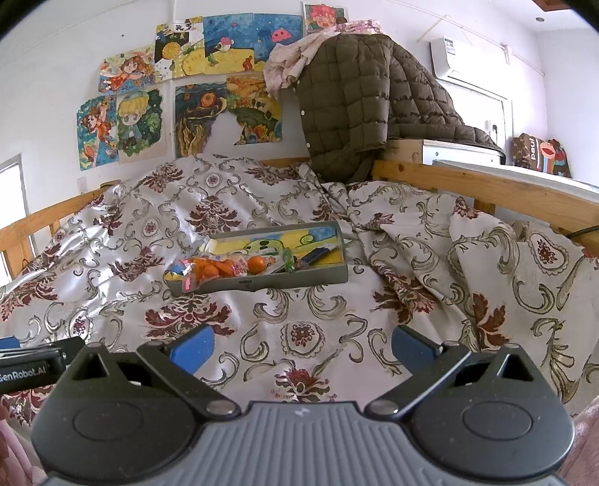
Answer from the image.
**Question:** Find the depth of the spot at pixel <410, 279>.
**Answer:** 0.460 metres

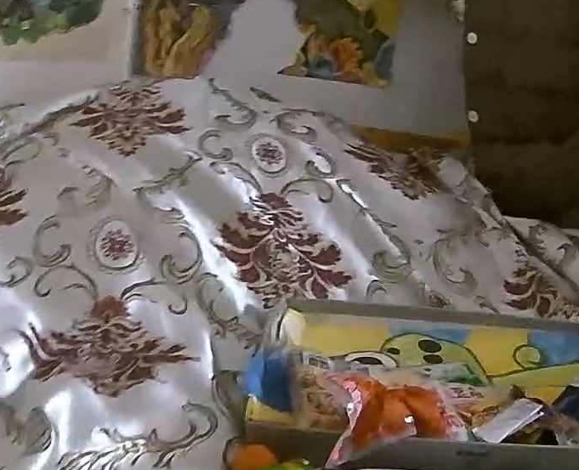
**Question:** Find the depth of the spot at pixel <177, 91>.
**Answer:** 0.958 metres

